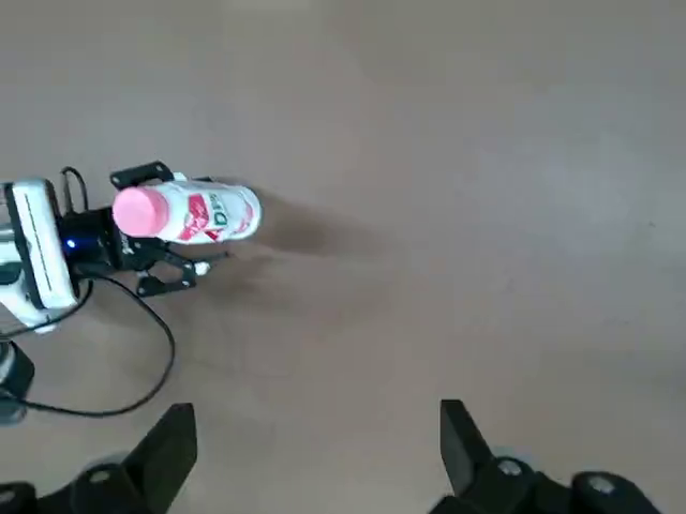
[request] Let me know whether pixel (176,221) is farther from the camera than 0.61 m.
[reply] No.
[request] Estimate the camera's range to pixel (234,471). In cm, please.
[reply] Approx. 57.6 cm.
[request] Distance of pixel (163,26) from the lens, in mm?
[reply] Approx. 522 mm.
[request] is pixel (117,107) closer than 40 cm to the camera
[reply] No.
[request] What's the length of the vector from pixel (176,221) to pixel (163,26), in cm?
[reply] Approx. 33.2 cm.
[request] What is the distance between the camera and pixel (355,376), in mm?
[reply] Approx. 529 mm.
